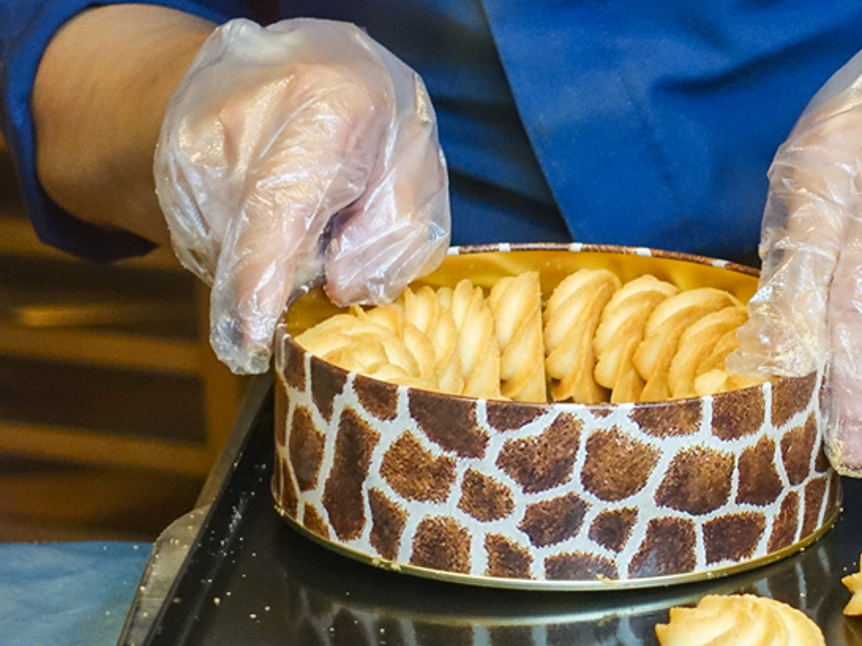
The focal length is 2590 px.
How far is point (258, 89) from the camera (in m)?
0.895
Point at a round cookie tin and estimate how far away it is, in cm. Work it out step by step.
Pixel: (550, 458)
Endpoints: (278, 449), (837, 477)
Apparent span = sqrt((837 - 278)^2 + (477 - 449)^2) = 560 px
True span ≈ 16.7 cm
Distance from the camera = focal length * true span / apparent span = 2590 * 16.7 / 560 = 77.2 cm
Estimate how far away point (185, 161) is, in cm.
89.1
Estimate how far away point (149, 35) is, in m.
1.003
